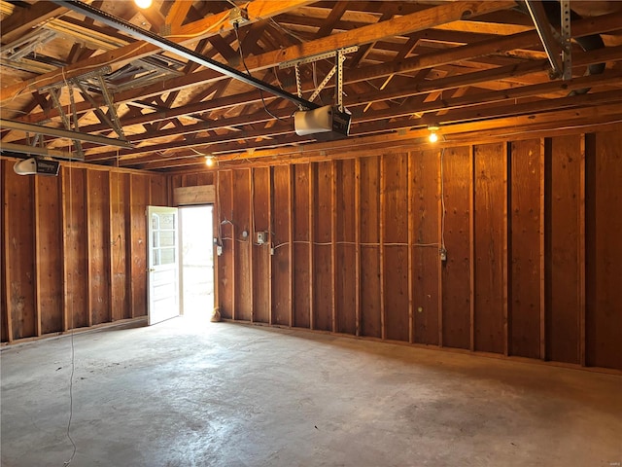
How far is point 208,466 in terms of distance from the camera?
2.73 m

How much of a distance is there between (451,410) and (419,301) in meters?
2.07

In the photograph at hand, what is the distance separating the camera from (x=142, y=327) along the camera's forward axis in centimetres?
685

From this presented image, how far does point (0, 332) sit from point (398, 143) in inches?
247

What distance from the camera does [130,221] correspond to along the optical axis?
7414mm

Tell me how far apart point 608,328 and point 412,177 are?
2841 mm

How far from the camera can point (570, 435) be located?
3.11 meters

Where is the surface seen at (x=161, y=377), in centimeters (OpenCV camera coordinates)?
(-165, 159, 443)

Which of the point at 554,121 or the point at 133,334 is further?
the point at 133,334

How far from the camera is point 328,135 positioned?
2771mm

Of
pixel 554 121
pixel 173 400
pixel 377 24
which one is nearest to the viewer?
pixel 377 24

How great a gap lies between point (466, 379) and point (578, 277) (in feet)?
5.87

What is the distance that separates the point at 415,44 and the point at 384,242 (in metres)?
3.12

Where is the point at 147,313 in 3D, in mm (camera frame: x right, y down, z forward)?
(-3059, 1498, 7484)

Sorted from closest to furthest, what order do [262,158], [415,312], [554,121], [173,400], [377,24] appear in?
[377,24] → [173,400] → [554,121] → [415,312] → [262,158]

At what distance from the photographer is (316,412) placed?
11.6 ft

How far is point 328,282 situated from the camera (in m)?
6.28

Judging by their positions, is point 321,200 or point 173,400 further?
point 321,200

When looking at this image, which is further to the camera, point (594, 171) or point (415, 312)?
point (415, 312)

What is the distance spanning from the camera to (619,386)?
13.2 ft

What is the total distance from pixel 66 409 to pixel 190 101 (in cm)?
361

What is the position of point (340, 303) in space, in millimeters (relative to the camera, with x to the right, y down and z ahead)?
(456, 1069, 6164)

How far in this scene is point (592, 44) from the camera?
273cm
